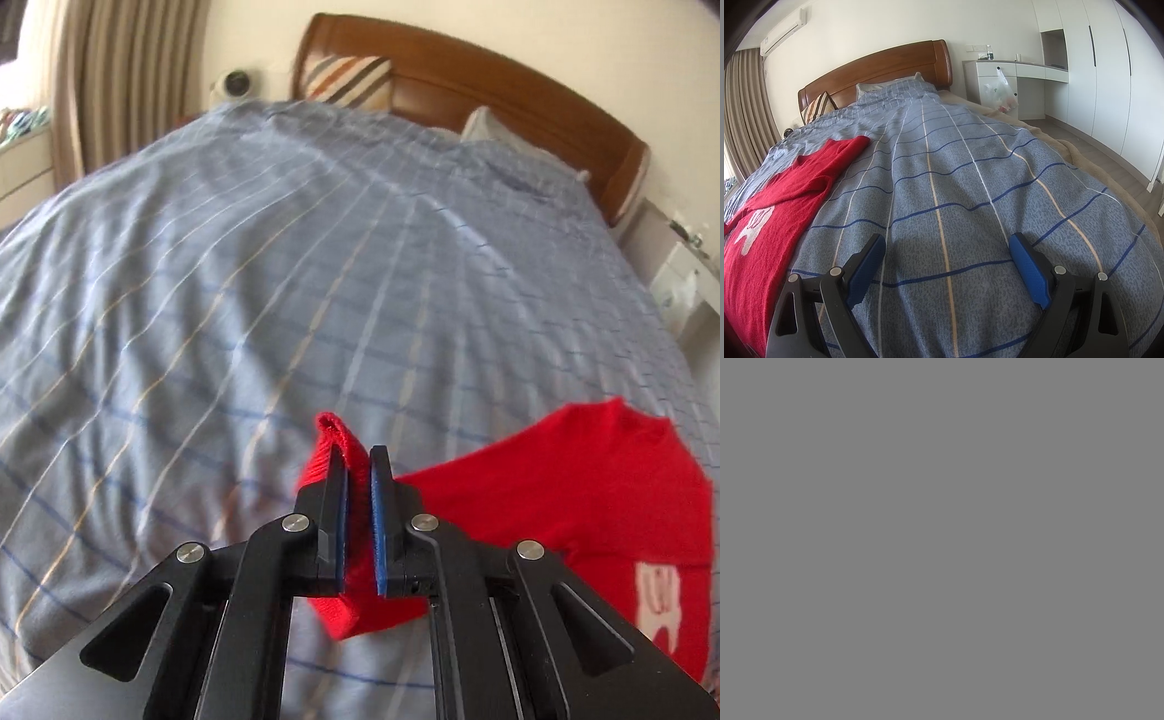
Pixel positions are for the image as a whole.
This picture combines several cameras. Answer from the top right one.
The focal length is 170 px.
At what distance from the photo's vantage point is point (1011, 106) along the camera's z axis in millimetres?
1377

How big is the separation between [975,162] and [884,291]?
0.14 m

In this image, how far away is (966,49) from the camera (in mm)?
1382

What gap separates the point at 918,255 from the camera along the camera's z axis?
105 millimetres

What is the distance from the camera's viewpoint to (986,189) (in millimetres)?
144

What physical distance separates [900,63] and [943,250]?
70.43 inches

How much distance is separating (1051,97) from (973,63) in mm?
1196

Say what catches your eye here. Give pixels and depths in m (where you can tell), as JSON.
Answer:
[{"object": "sweater", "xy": [787, 198]}, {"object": "hanging plastic bag", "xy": [1002, 91], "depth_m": 1.276}, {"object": "wooden headboard", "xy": [889, 66], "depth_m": 1.279}, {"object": "white desk", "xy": [1016, 71], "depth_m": 1.204}]

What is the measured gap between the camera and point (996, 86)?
126.1 cm

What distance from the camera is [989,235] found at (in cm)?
11.2

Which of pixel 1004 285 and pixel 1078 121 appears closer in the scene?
pixel 1004 285

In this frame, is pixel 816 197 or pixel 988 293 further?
pixel 816 197

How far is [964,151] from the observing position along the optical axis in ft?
0.63

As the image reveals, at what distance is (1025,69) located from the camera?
1.20 meters

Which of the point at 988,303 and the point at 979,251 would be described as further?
the point at 979,251

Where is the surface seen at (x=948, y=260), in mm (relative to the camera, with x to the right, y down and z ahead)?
(2, 45, 100)

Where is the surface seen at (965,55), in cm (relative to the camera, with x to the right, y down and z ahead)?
(21.0, -145.4, 143.2)

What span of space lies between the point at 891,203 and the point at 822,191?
0.388 feet
